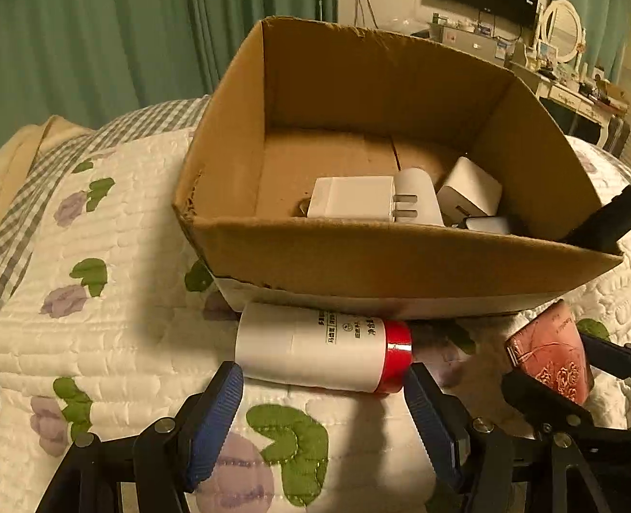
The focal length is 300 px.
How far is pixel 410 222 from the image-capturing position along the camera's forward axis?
170mm

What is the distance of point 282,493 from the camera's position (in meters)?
0.086

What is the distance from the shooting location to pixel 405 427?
10.9cm

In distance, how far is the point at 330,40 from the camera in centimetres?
16.9

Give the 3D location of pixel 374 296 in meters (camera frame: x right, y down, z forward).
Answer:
(0.023, 0.015, 0.110)

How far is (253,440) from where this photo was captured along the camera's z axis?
0.328ft

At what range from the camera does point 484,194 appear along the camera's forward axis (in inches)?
7.67

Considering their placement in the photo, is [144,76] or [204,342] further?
[144,76]

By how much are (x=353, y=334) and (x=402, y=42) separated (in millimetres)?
203

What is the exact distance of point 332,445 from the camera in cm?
10.0

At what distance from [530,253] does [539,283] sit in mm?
38

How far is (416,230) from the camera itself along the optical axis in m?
0.074

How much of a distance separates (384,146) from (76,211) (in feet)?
0.907

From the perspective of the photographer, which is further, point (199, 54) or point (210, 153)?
point (199, 54)

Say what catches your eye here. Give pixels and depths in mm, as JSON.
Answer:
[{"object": "white bottle", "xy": [318, 354], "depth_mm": 108}, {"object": "quilted bed", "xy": [92, 346], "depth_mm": 123}, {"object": "red cap", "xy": [397, 363], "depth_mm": 108}, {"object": "cardboard box", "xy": [380, 255], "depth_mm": 84}]

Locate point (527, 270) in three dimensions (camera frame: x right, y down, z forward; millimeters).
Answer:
(82, 3, 93)

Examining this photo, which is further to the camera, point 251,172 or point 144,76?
point 144,76

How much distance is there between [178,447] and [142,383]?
71 millimetres
